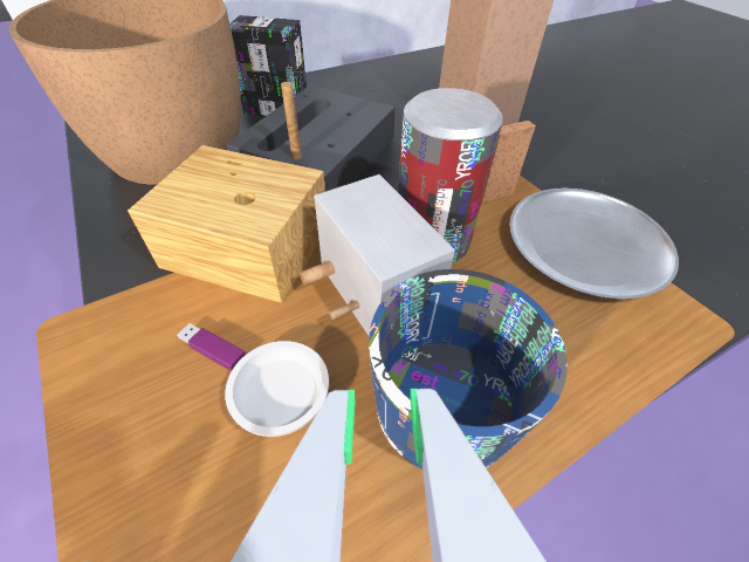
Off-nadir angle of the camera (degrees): 41
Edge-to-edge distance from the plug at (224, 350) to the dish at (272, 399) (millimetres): 6
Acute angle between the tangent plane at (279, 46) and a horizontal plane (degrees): 90
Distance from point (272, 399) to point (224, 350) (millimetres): 49
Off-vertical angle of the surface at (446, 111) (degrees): 90
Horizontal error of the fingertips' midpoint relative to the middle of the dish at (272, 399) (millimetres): 93
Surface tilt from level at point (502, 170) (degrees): 90
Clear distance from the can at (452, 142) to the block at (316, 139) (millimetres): 72
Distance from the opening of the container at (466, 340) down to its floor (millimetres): 66
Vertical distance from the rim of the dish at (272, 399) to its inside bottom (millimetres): 11
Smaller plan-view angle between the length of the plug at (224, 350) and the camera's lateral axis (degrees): 29
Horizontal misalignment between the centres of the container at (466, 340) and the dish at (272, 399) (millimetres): 106
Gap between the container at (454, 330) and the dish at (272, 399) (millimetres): 29
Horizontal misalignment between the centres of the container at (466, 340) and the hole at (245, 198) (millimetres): 194
